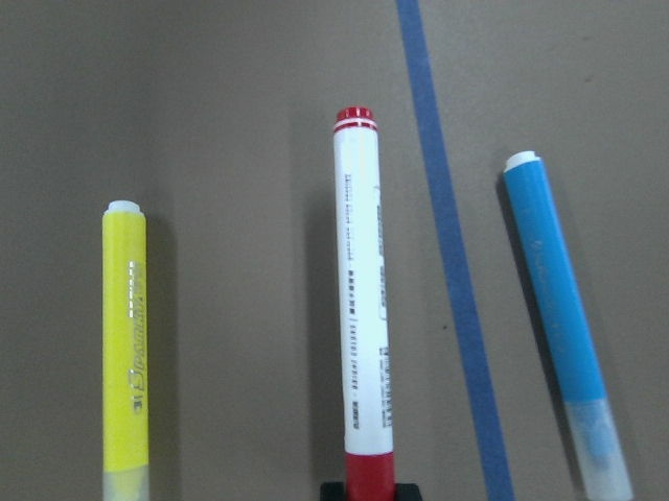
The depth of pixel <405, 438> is 7.3 inches.
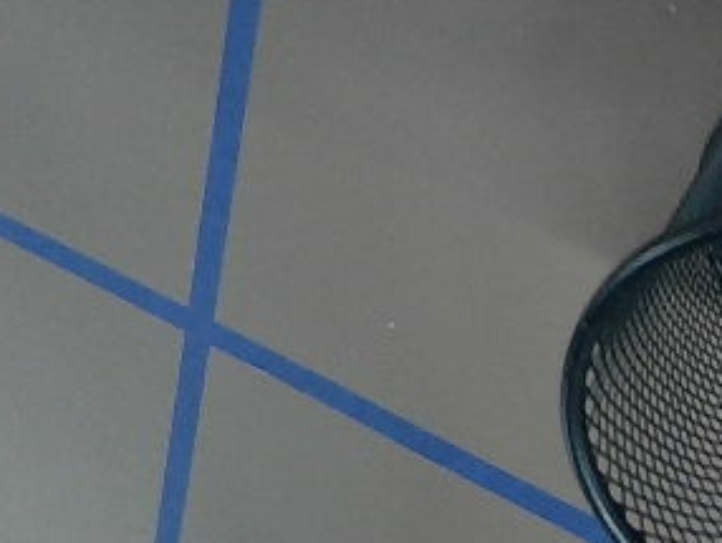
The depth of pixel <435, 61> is 12.3 inches.
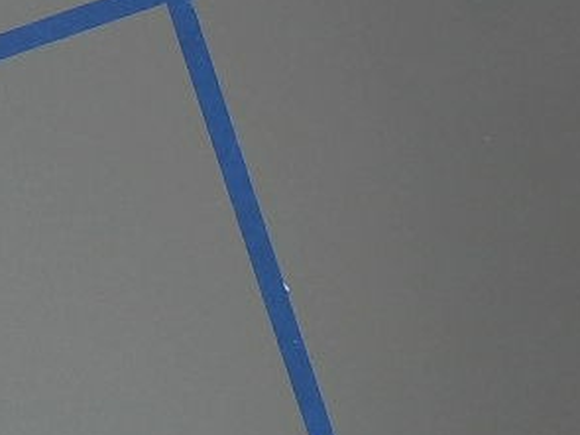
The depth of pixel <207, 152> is 14.7 inches.
